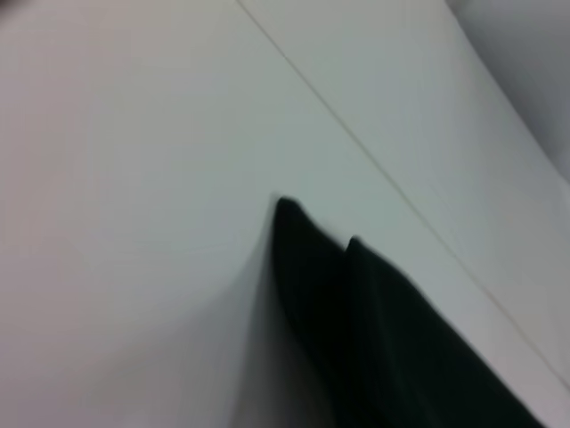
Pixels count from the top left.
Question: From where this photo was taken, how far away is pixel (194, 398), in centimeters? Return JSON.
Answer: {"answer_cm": 21.2}

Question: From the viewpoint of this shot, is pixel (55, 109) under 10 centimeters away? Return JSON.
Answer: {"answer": false}

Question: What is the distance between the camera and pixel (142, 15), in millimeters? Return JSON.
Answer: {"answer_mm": 287}

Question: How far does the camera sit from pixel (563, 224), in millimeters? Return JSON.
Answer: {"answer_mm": 875}

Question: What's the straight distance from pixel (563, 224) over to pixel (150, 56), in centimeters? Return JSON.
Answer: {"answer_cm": 79.7}

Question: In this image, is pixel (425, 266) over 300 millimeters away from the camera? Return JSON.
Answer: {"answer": true}

